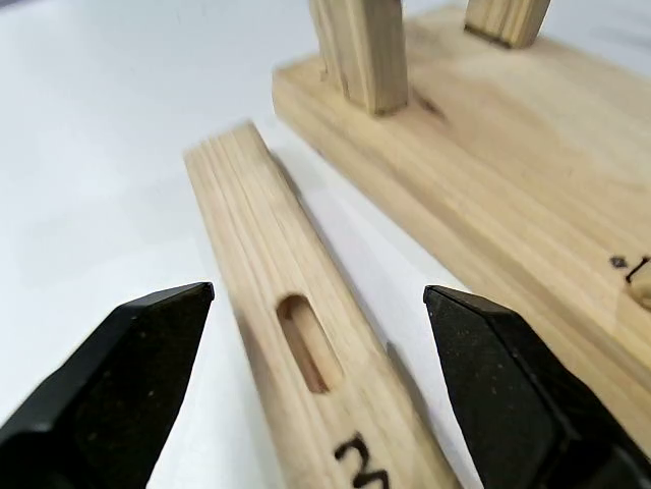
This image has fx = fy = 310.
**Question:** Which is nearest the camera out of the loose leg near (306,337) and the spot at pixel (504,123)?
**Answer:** The loose leg near (306,337).

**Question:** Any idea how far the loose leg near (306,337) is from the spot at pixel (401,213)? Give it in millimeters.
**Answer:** 76 mm.

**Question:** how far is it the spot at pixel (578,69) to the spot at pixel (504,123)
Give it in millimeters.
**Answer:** 70 mm.

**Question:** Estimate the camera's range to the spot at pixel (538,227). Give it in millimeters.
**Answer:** 110 mm.

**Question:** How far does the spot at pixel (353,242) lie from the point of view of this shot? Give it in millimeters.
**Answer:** 146 mm.

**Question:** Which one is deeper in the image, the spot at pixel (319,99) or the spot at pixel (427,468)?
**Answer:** The spot at pixel (319,99).

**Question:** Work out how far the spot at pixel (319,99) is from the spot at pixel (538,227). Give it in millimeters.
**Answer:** 122 mm.

